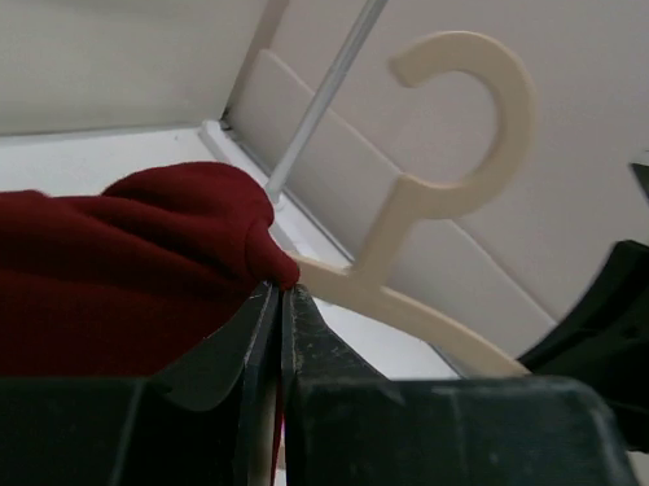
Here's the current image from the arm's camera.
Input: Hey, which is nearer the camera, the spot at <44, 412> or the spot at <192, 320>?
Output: spot at <44, 412>
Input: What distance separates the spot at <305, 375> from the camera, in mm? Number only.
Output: 80
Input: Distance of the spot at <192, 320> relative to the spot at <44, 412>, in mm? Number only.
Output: 135
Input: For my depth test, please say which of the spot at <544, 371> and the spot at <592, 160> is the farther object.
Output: spot at <592, 160>
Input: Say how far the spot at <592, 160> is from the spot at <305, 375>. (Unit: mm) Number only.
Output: 678
